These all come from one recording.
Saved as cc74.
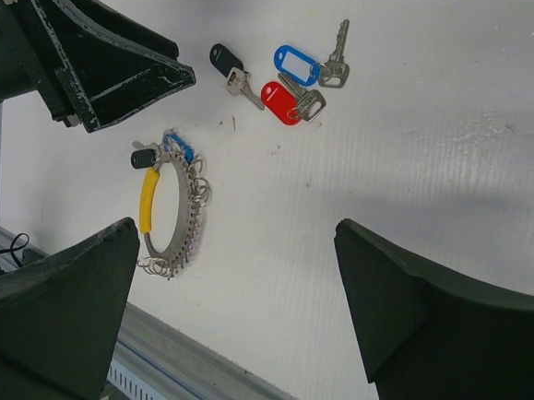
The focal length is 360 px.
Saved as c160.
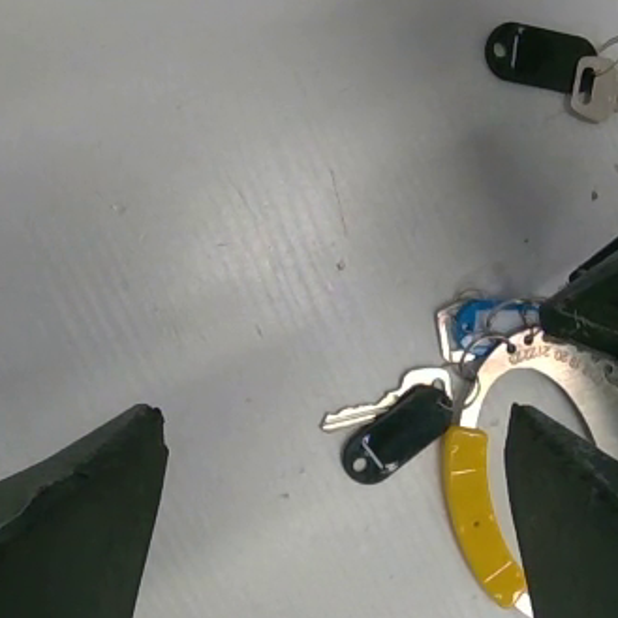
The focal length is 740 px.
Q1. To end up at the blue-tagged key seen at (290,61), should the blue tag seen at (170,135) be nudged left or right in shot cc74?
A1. Right.

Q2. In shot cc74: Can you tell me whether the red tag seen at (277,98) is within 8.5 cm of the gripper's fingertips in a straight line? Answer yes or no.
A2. No.

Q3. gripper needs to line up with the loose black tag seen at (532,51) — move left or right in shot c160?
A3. Right.

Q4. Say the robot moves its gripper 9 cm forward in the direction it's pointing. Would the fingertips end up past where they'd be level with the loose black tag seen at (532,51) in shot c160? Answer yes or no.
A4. No.

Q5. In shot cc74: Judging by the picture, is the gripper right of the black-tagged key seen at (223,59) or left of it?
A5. Right.

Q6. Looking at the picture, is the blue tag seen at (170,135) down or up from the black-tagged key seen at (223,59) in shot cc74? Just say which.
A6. Down.

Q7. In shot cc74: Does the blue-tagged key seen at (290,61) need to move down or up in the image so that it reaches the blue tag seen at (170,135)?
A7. Down.

